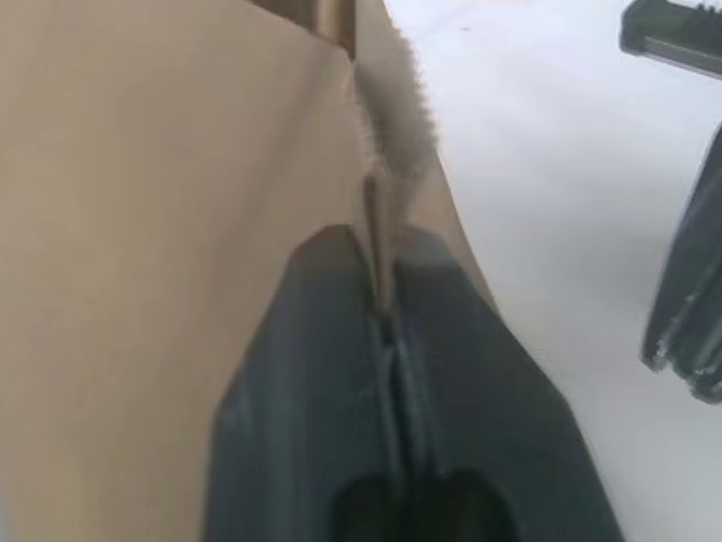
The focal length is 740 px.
What's the depth of the spot at pixel (x=685, y=533) in this frame? Reply in plain English. 7.7 inches from the camera.
dist the spot at pixel (x=253, y=375) to the spot at pixel (x=268, y=190)? Reply in plain English. I get 1.7 inches.
Looking at this photo, is the spot at pixel (x=700, y=25) or the spot at pixel (x=524, y=39) farther from where the picture was taken? Reply in plain English. It's the spot at pixel (x=524, y=39).
